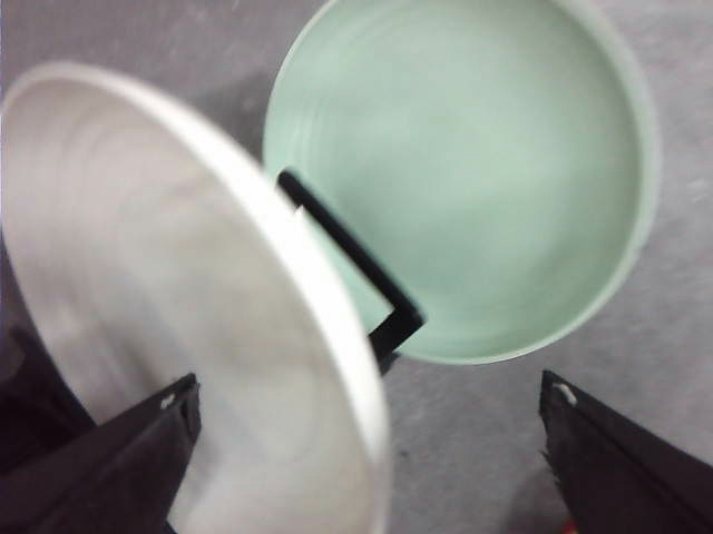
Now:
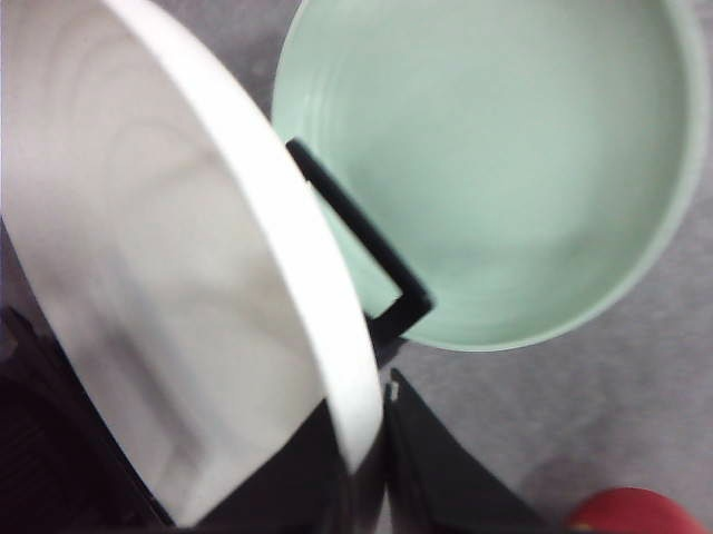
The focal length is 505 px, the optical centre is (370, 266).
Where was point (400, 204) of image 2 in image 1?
[389, 226]
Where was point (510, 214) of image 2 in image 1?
[492, 232]
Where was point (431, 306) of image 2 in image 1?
[422, 321]
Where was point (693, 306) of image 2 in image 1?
[670, 318]
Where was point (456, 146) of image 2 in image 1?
[439, 171]
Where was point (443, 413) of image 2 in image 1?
[437, 427]
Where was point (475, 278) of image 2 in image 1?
[462, 294]
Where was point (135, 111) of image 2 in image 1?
[150, 143]
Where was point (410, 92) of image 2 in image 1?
[395, 123]
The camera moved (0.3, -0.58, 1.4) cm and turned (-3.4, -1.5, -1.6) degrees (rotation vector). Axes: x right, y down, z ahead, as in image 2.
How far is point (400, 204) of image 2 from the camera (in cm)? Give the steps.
In image 1: (389, 226)
Lens distortion: small
With the camera's turn undone = (389, 226) rotated by (3.4, 1.5, 1.6) degrees = (404, 196)
Parallax in y = 196 − 204 = -8 px, too small to triangulate
Depth ≈ 27.5 cm
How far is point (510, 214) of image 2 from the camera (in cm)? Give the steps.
In image 1: (492, 232)
Lens distortion: small
With the camera's turn undone = (492, 232) rotated by (3.4, 1.5, 1.6) degrees = (508, 205)
Parallax in y = 205 − 214 = -9 px, too small to triangulate
Depth ≈ 24.8 cm
